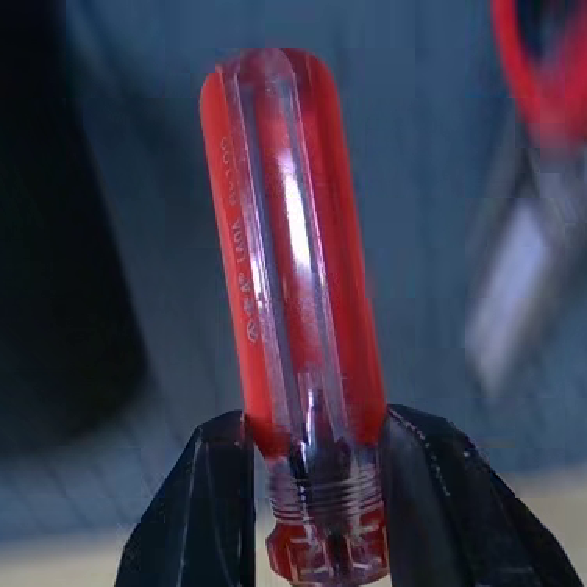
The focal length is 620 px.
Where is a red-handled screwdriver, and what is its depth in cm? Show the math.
Location: (294, 309)
Edge pixels: (242, 386), (378, 366)
Size in pixels = sqrt((378 - 242)^2 + (386 - 366)^2) = 137 px
Physical size ≈ 2.3 cm
Distance = focal length * physical size / size in pixels = 620 * 2.3 / 137 = 10.4 cm
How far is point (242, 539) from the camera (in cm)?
7.2
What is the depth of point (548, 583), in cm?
6.4
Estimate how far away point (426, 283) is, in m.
0.238
